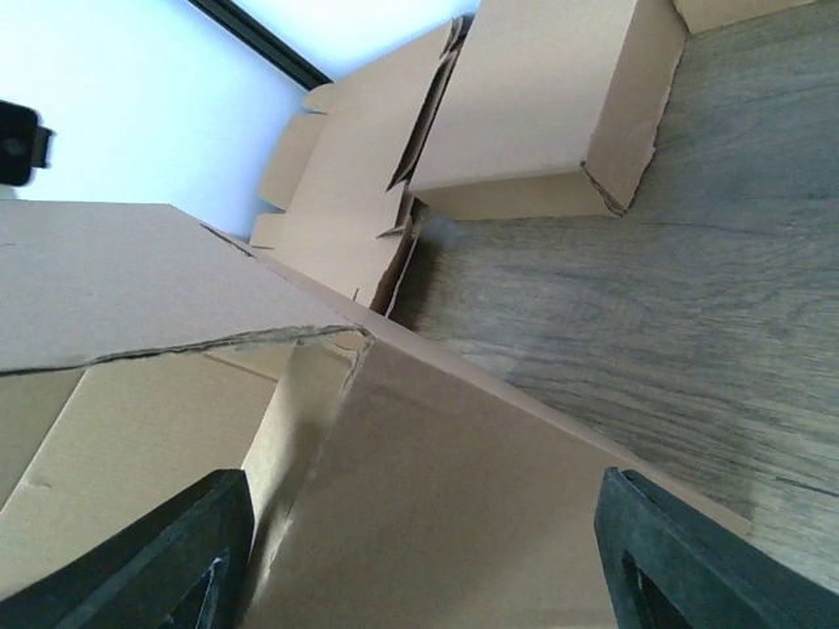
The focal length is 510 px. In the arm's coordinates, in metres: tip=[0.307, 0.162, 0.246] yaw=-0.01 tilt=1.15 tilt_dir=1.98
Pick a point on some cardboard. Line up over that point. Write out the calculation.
Cardboard: pixel (557, 91)
Spot straight below the gripper: (762, 577)
Offset right in the image ≈ -0.020 m
Offset up in the image ≈ 0.314 m
Image right, in the arm's axes = (cos(yaw), sin(yaw)) = (cos(-0.01), sin(-0.01)) = (1.000, -0.010)
Image up, in the arm's axes = (-sin(yaw), cos(yaw)) = (0.010, 1.000)
Move = offset right × image right + offset up × image up = -0.020 × (1.000, -0.010) + 0.314 × (0.010, 1.000) = (-0.017, 0.314) m
Target = tip + move = (0.307, 0.162) + (-0.017, 0.314) = (0.290, 0.476) m
Length of the move = √((-0.017)² + 0.314²) = 0.314 m
Lined up before the move (within 0.02 m)? 0.314 ≥ 0.02, so no
